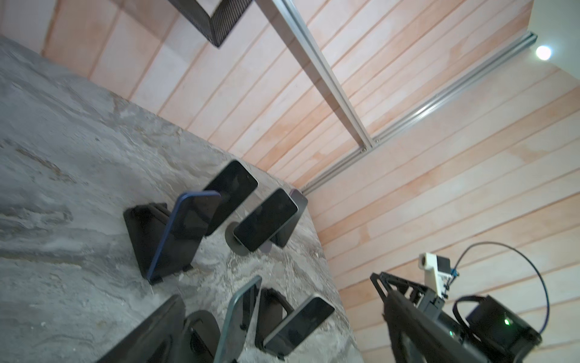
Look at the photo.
(1) If both were the same real size, which would look smaller in the photo: the blue-edged phone at 196,204 or the dark phone at 276,209?
Solution: the dark phone
(2) Would a small pan to the left move the blue-edged phone at 196,204 closer to the edge of the picture?
Solution: no
(3) If the blue-edged phone at 196,204 were moved to exactly where the dark phone at 276,209 is, would it look bigger in the photo?
Solution: no
